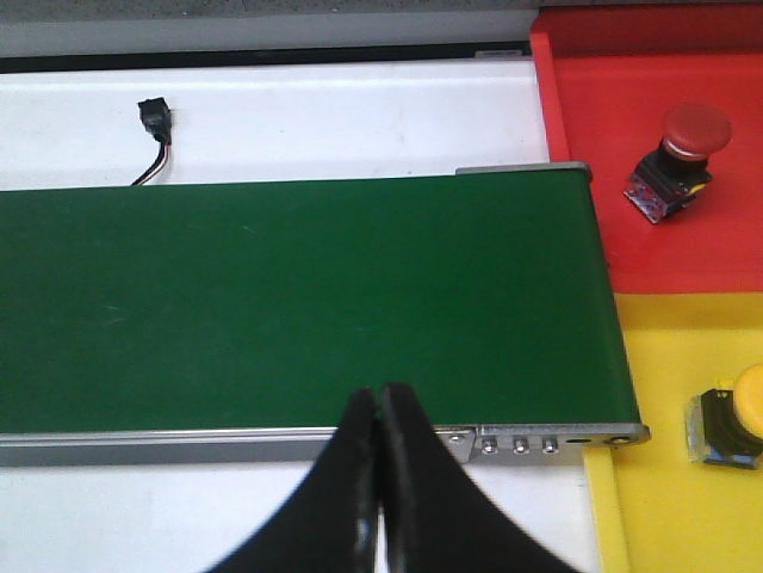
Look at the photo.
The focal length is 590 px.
Sweeping left in the camera image, does the gripper travel toward or away from the red-capped button located at [698, 130]? -> away from
Ranking the objects by how close they appear to the image's bottom edge, closest first, does the red-capped button located at [698, 130] rank above the yellow button located at [748, 388]? -> no
If this photo were cut into a left photo and a right photo, which one, left or right, would the red-capped button located at [698, 130] mostly be missing from? -> left
